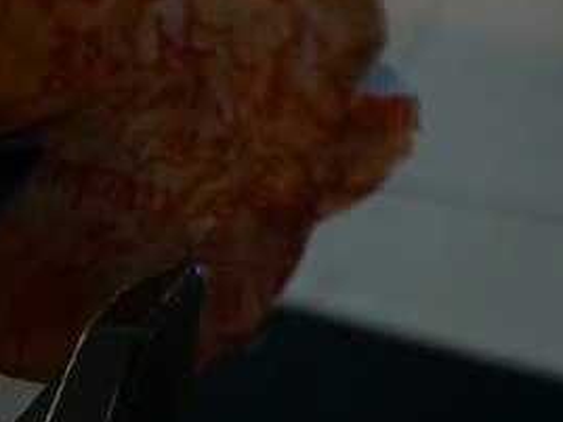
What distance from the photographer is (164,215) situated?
0.211 metres

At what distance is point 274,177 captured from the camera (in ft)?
0.708

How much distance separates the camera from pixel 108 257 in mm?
209

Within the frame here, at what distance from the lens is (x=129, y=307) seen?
0.307 ft

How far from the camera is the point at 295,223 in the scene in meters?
0.223

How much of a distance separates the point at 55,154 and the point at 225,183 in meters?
0.042

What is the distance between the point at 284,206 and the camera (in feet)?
0.721

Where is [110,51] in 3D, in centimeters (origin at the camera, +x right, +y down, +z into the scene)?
(-3.6, -3.4, 18.5)

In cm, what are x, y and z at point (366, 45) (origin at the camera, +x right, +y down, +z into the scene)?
(2.2, -4.3, 21.8)

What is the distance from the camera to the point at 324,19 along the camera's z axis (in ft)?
0.687

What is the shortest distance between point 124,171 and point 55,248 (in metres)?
0.024

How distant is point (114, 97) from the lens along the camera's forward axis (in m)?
0.192

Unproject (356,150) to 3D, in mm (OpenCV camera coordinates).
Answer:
(20, -16, 223)

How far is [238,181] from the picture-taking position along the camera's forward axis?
0.704 feet
